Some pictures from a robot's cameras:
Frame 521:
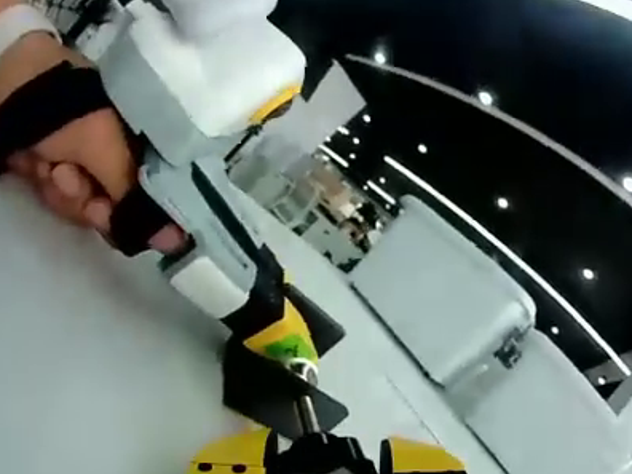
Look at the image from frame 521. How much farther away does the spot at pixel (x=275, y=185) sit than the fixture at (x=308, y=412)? 3563 millimetres
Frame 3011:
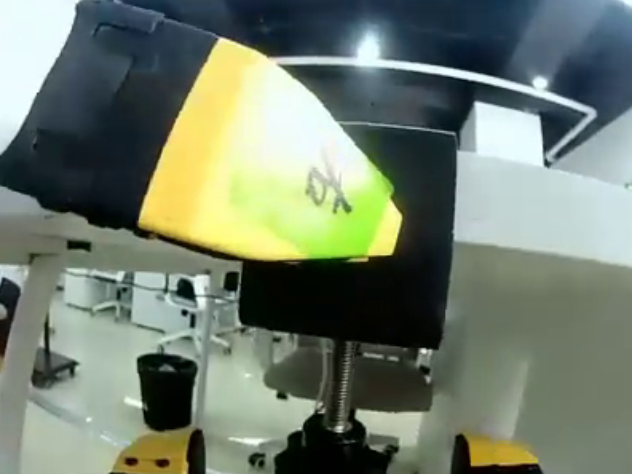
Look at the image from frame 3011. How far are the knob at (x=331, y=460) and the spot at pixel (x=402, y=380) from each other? 952 millimetres
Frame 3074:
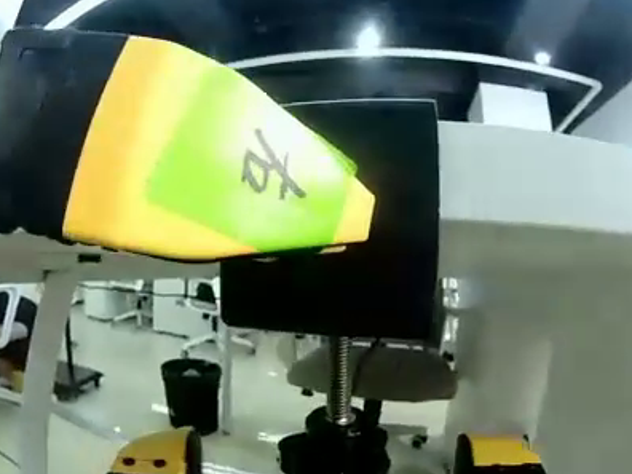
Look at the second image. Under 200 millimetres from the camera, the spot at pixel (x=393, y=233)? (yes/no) yes
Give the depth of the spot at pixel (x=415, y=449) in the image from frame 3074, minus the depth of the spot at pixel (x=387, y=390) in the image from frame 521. 738 millimetres
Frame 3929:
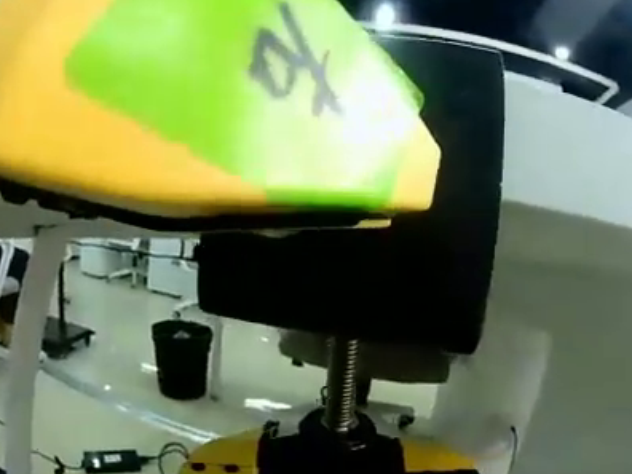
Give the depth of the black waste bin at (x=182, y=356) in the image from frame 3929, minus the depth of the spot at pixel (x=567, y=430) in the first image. 791 millimetres
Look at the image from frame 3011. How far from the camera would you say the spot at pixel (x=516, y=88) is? 2666 millimetres
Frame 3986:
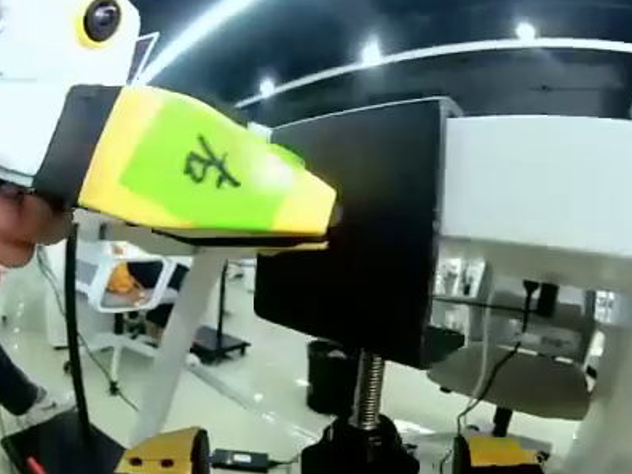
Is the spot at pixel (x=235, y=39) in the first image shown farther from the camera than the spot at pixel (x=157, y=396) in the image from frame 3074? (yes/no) no
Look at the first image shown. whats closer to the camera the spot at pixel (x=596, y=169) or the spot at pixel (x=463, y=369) the spot at pixel (x=463, y=369)
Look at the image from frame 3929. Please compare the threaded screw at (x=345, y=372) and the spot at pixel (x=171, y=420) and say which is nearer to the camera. the threaded screw at (x=345, y=372)
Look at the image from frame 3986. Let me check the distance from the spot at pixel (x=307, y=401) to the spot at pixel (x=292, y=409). 83 millimetres
